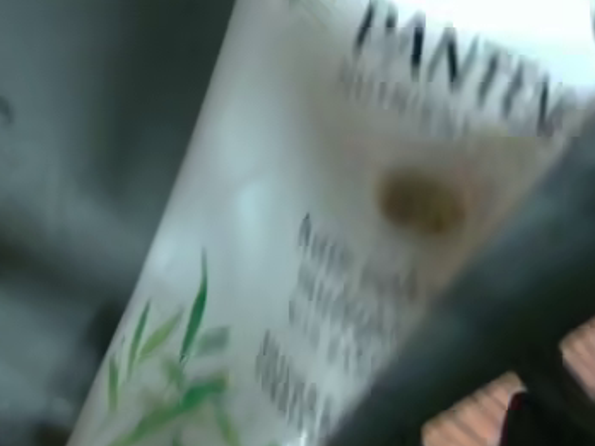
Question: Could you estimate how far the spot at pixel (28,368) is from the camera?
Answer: 14 cm

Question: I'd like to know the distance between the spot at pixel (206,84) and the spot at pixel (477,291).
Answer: 7 cm

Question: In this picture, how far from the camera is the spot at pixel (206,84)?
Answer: 10 cm

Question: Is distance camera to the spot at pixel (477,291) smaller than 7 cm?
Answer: no

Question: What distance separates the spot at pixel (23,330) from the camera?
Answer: 13 cm

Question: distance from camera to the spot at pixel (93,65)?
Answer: 10 cm

